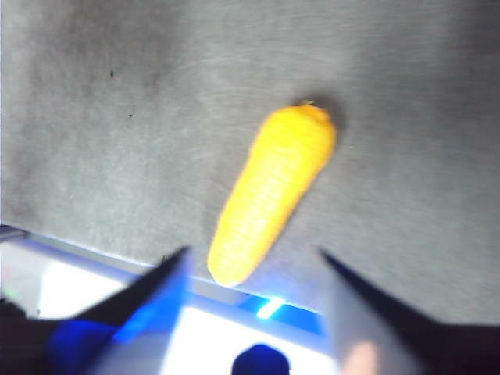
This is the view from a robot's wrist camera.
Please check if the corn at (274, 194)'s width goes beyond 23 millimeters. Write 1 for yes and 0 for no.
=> 1
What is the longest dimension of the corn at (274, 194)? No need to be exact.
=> 134 millimeters.
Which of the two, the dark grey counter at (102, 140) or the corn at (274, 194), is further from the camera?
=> The dark grey counter.
